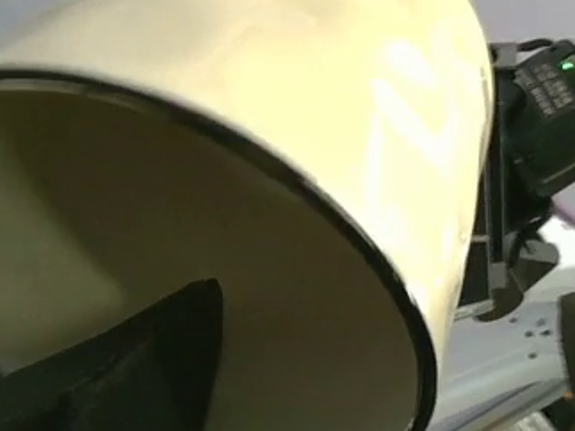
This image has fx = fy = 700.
Depth estimate for point x=24, y=193, please. I need it in cm.
~13.5 cm.

How far is point x=481, y=207 from where the picture was taken, in cm?
~23.4 cm.

Point x=529, y=321 and point x=223, y=278: which one is nearer to the camera?
Point x=223, y=278.

Let me know the depth of point x=173, y=341. I need it in cm.
~12.5 cm.

distance point x=481, y=207 and point x=428, y=161
I need it in cm.
~14.5 cm.

Measure how far point x=24, y=193 and point x=223, y=278 are from each other. I need it in cm.
~4.3 cm.

What is the distance between the camera and point x=374, y=152, in cm?
~8.6 cm.

How far does point x=428, y=161 lie from the point of view of this shot, in cm?
~9.7 cm.

